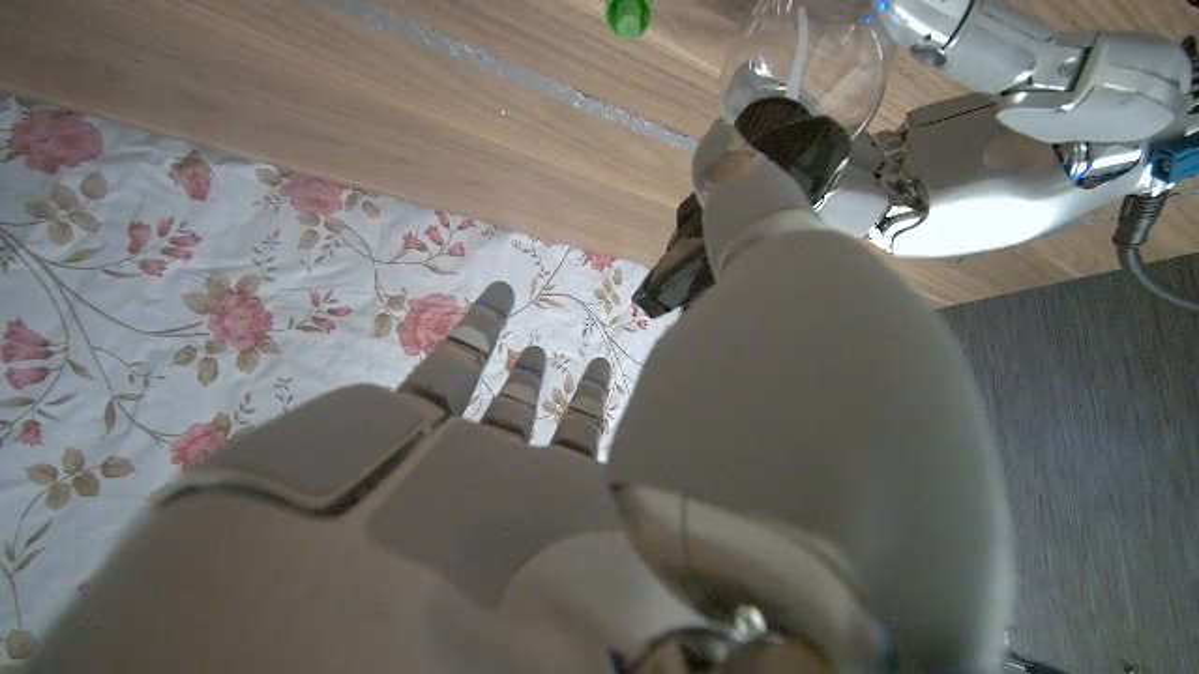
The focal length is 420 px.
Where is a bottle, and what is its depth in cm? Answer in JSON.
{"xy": [810, 55], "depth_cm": 20.3}
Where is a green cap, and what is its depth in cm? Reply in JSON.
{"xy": [626, 29], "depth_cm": 15.9}
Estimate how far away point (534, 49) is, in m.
0.31
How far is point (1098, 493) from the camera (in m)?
1.34
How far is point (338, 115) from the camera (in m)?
0.38
